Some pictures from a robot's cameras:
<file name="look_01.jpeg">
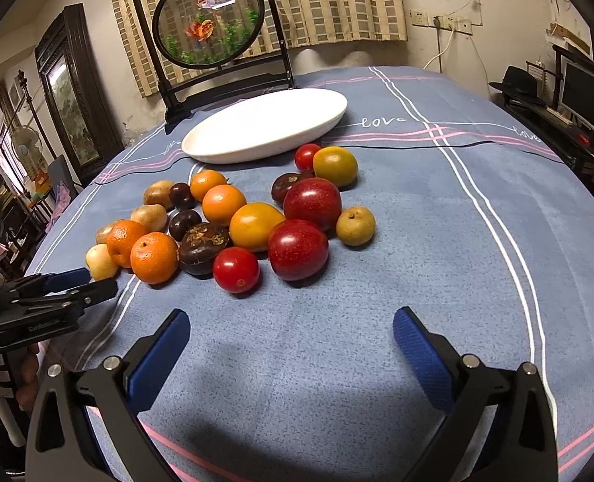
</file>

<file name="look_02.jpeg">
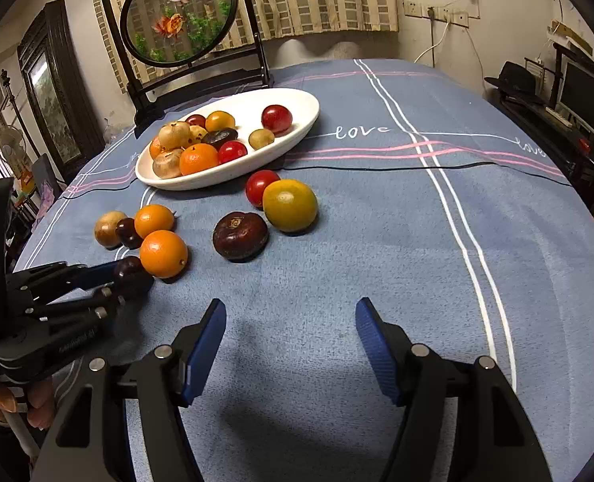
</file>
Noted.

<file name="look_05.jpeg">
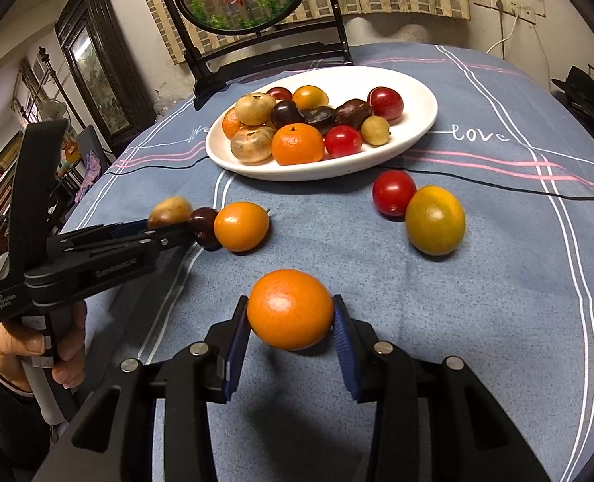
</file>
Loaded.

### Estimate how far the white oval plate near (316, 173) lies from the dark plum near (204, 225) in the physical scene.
They're about 9.0 centimetres apart.

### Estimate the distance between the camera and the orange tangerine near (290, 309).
Looks like 9.6 centimetres.

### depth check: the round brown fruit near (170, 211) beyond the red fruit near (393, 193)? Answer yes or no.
yes

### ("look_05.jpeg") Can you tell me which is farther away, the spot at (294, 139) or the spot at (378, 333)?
It would be the spot at (294, 139).

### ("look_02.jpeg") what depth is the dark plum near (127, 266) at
Around 16.3 centimetres.

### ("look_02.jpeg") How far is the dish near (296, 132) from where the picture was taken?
I'd estimate 22.1 centimetres.

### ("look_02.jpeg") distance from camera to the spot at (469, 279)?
About 12.9 centimetres.

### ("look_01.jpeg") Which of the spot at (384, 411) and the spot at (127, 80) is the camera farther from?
The spot at (127, 80) is the more distant one.

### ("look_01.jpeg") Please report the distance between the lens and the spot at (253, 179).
25.5 centimetres, roughly.

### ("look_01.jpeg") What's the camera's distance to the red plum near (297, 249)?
13.8 centimetres or so.

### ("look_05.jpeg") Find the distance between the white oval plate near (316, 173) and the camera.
About 17.1 centimetres.

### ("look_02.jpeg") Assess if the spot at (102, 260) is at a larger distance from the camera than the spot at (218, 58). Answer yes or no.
no

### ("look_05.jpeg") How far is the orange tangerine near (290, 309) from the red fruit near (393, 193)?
About 9.8 centimetres, straight-line.

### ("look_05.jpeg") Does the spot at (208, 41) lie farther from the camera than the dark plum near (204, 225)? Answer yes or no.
yes

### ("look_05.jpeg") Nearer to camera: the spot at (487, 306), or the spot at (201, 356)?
The spot at (201, 356) is closer to the camera.

